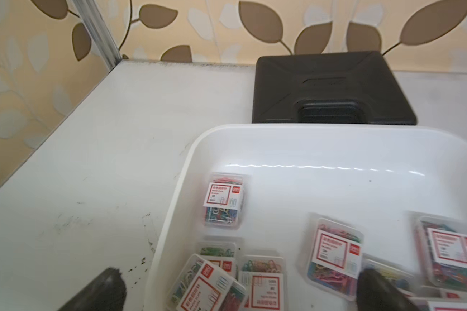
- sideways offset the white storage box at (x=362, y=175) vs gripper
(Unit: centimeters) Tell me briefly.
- Maybe 17.2 centimetres right.
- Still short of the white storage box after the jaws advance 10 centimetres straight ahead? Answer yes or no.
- Yes
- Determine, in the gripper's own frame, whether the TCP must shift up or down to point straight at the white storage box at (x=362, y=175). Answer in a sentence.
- Shift down.
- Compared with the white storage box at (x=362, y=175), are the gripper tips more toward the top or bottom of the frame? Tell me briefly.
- The gripper tips are nearer the bottom of the frame than the white storage box at (x=362, y=175).
